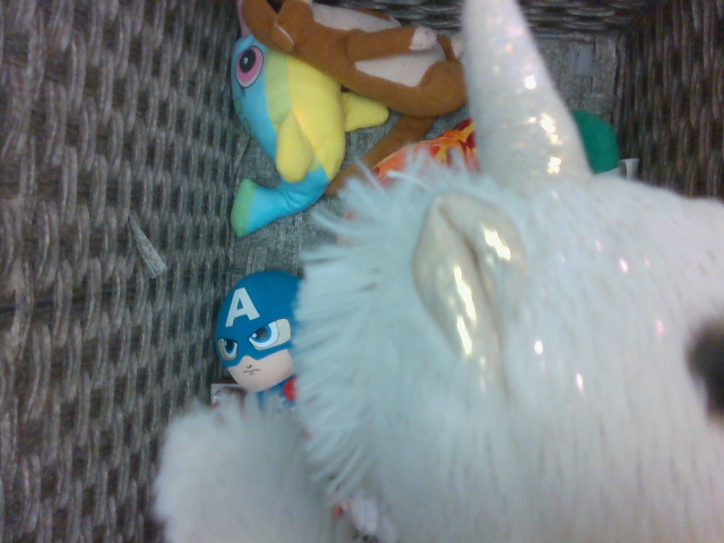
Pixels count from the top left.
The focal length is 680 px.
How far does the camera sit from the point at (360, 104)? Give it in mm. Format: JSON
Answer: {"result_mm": 413}
